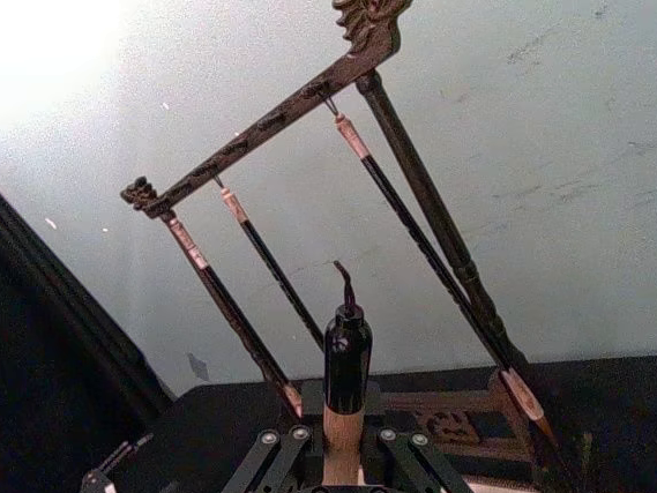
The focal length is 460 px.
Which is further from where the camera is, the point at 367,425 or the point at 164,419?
the point at 164,419

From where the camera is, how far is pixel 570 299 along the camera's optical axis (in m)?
0.420

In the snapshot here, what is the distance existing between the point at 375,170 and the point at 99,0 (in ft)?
1.527

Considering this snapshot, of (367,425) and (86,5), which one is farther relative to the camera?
(86,5)

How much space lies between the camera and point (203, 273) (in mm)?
399

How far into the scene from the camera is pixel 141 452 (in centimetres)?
81.7

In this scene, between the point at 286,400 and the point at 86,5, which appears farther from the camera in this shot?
the point at 86,5

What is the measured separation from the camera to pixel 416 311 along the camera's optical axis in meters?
0.527

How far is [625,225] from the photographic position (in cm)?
36.4

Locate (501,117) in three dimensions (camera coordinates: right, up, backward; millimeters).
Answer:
(139, 104, -368)

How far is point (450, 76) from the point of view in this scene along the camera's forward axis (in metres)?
0.372

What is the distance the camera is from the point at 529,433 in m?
0.281

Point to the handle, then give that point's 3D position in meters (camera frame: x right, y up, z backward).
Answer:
[343,439], at (0.005, -0.059, -0.139)

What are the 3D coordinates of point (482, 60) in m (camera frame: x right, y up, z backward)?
(0.119, 0.144, -0.353)

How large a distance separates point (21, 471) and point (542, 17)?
3.507 ft

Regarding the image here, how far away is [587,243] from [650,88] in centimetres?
12.9

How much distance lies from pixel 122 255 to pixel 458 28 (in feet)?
2.284

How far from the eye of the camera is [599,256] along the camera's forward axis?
0.387 meters
